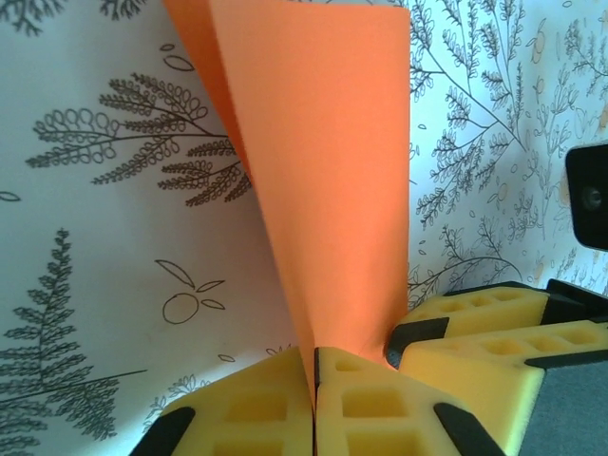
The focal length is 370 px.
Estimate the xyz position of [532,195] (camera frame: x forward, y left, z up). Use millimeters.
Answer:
(204, -125, 19)

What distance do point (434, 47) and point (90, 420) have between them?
0.470 ft

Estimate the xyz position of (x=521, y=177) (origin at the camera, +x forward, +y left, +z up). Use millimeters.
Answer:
(190, -111, 27)

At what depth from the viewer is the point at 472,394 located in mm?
106

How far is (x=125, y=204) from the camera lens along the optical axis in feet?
0.24

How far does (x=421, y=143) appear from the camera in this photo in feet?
0.43

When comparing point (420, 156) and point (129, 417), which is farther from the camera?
point (420, 156)

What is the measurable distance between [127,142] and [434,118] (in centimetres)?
10.3

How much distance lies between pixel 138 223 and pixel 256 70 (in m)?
0.04

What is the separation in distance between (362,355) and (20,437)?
0.304 ft

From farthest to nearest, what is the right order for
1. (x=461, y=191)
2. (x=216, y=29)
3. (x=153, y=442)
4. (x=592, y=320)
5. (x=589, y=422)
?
(x=461, y=191)
(x=592, y=320)
(x=589, y=422)
(x=216, y=29)
(x=153, y=442)

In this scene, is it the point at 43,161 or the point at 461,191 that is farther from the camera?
the point at 461,191

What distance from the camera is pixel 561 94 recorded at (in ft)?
0.65

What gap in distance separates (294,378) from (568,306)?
0.404ft

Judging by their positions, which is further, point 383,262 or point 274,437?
point 383,262

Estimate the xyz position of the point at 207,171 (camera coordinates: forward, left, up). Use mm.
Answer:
(84, 23, 13)

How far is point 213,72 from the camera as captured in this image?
0.08 meters

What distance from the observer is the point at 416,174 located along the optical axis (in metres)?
0.13

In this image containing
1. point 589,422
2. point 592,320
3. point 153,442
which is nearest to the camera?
point 153,442

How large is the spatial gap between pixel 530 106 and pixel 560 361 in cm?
13.0

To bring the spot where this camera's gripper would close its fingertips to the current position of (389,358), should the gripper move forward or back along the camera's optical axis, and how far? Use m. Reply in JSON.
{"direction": "forward", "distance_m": 0.045}

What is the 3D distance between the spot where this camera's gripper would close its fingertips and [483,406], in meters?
0.05

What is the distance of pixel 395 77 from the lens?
0.11 metres

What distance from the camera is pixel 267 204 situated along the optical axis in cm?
9.0

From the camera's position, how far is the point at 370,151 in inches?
4.35

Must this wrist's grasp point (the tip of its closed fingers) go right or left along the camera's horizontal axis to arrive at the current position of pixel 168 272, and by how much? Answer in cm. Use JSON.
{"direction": "left", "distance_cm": 3.3}

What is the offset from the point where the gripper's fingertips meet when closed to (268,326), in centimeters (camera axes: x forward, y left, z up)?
(1.2, 1.3, 0.6)
